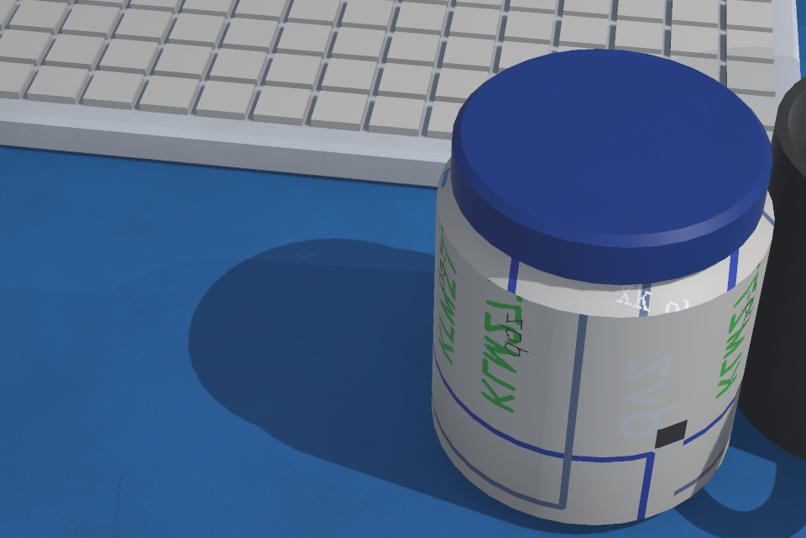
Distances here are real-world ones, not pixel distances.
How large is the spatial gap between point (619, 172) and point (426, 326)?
0.12 metres

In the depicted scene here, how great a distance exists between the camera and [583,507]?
40.5 centimetres

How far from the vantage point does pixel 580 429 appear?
0.39 meters

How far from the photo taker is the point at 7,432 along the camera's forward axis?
440mm

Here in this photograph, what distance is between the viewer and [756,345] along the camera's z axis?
1.407ft

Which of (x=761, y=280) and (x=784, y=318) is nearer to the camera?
(x=761, y=280)

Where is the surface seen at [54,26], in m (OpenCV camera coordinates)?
(-0.121, -0.084, 0.556)

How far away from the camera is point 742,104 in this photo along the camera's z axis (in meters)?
0.39

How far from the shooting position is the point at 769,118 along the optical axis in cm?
51.9

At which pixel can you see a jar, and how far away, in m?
(597, 282), 0.358 m

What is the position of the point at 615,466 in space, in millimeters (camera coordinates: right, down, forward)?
(52, 48, 394)

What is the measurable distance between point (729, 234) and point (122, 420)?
17.9cm

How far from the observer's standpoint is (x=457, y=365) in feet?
1.31

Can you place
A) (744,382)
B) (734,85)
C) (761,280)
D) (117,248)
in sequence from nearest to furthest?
1. (761,280)
2. (744,382)
3. (117,248)
4. (734,85)

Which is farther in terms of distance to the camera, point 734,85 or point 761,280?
point 734,85

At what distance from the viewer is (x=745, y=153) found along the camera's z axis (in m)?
0.37

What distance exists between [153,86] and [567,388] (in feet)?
0.70

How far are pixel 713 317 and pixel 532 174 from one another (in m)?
0.05
